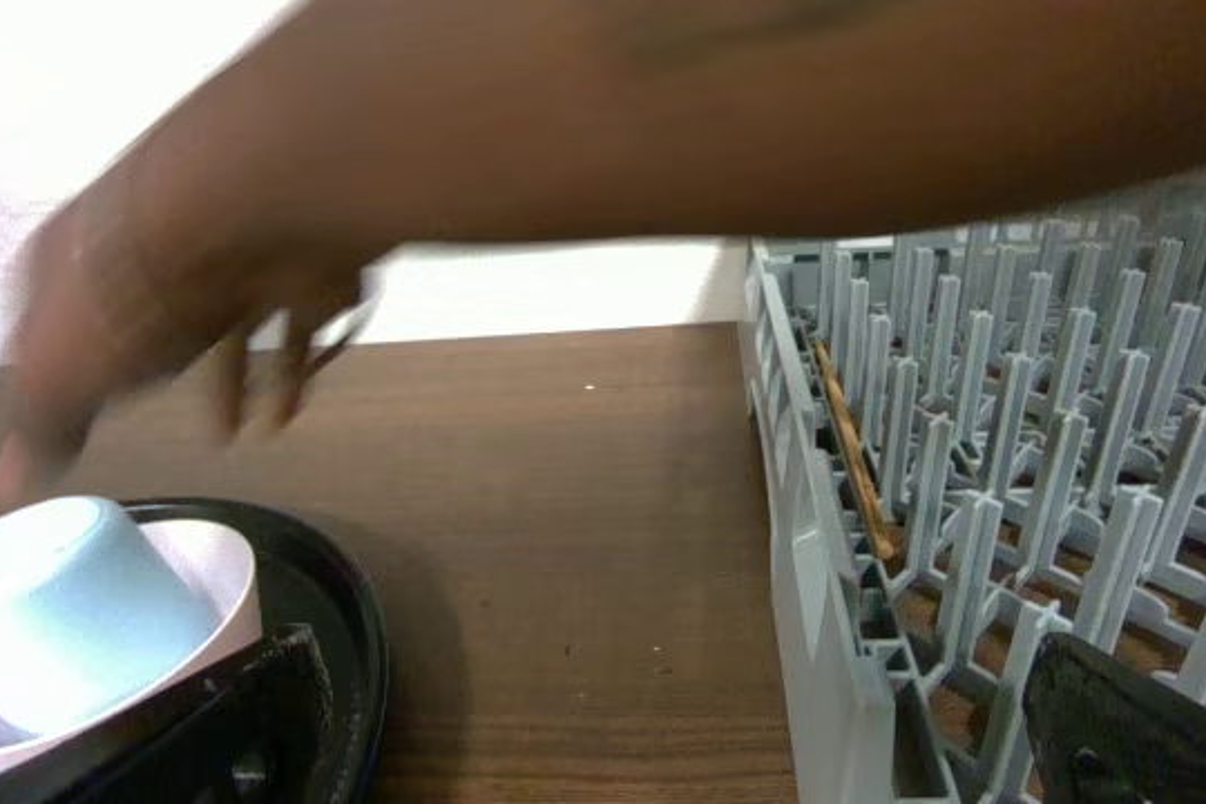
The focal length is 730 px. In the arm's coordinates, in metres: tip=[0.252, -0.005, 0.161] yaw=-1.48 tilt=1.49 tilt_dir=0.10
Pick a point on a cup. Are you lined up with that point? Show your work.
Cup: at (83, 621)
Going straight down, the gripper lands: below the image
Error right in the image ≈ -0.245 m
Error up in the image ≈ 0.141 m
Image right, in the arm's axes = (cos(yaw), sin(yaw)) = (cos(-1.48), sin(-1.48)) = (0.091, -0.996)
Image up, in the arm's axes = (-sin(yaw), cos(yaw)) = (0.996, 0.091)
Move = error right × image right + error up × image up = -0.245 × (0.091, -0.996) + 0.141 × (0.996, 0.091) = (0.118, 0.257) m
Target = tip + move = (0.252, -0.005) + (0.118, 0.257) = (0.370, 0.252) m
Length of the move = √(0.118² + 0.257²) = 0.283 m
Lined up (within 0.02 m)? 0.283 ≥ 0.02, so no
